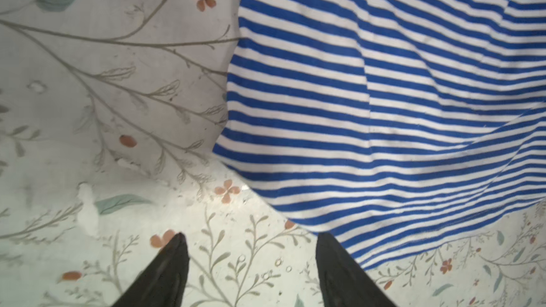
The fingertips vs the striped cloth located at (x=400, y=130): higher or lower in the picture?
The fingertips are lower in the picture.
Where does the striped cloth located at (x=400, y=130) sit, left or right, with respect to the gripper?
Relative to the gripper, the striped cloth located at (x=400, y=130) is on the right.
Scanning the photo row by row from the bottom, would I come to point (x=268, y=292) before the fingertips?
Yes.
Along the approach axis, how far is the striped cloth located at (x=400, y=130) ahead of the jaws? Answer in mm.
The striped cloth located at (x=400, y=130) lies ahead of the gripper tips, along the gripper axis, by 77 mm.
